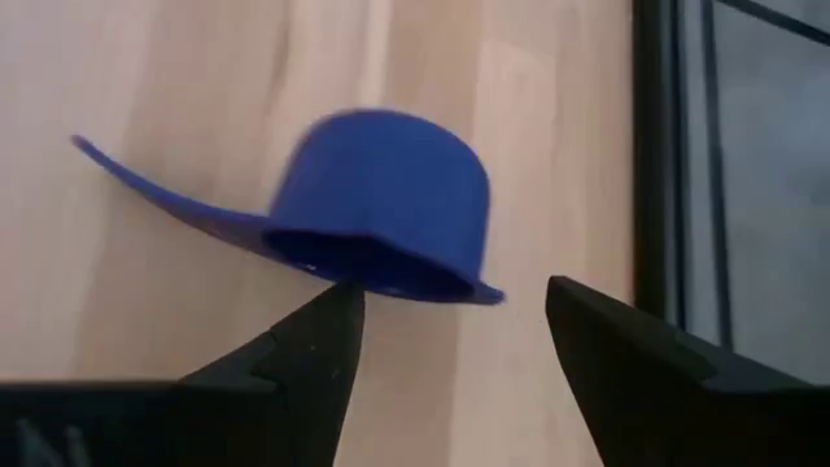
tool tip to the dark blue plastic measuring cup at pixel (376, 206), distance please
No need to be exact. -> 0.03 metres.
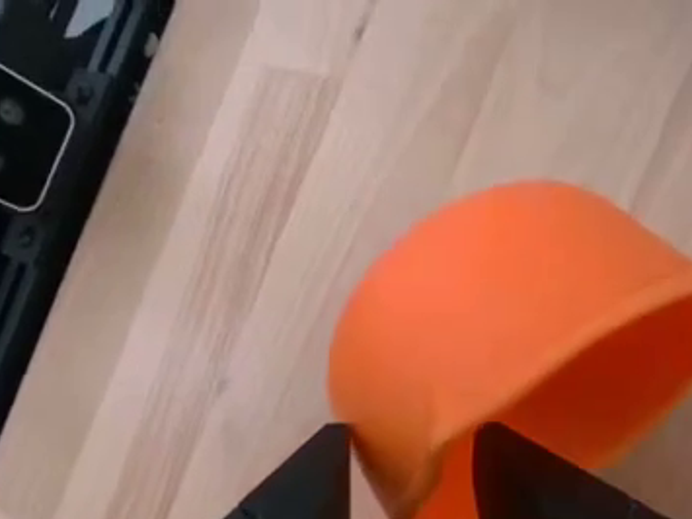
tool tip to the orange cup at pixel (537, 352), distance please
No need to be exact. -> 0.03 metres.
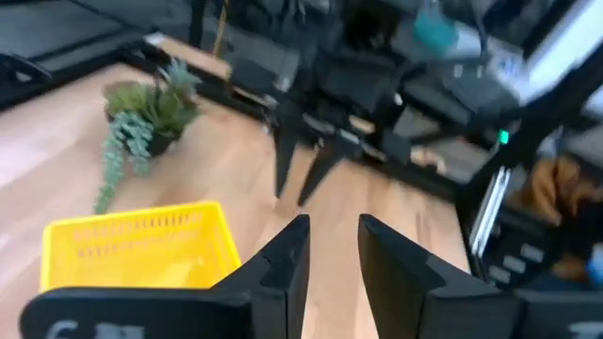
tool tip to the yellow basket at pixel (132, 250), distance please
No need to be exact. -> 0.30 metres.
